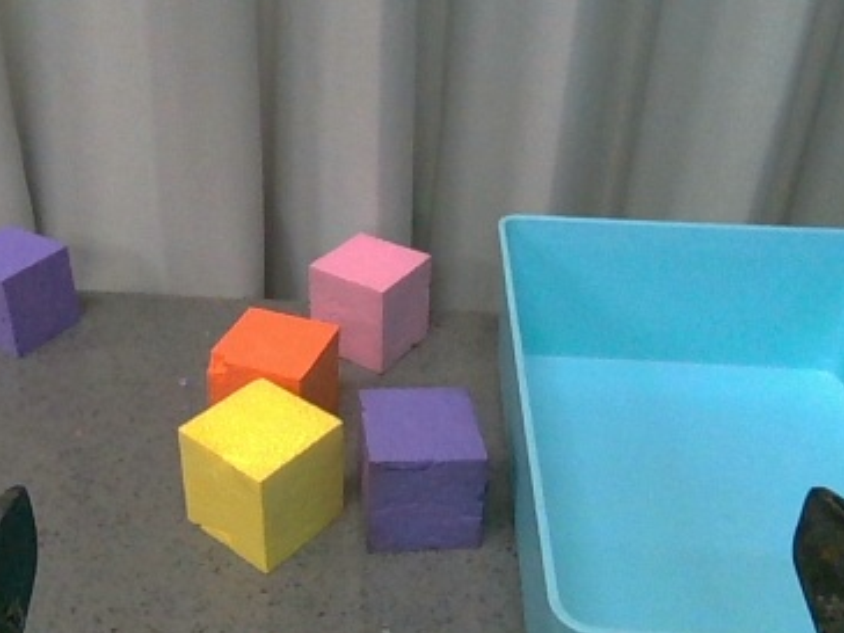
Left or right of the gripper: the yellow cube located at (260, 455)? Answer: Left.
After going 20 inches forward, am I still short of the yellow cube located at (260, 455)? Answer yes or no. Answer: No.
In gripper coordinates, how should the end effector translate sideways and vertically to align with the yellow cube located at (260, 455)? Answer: 1.5 inches to the left, then 8.4 inches down.
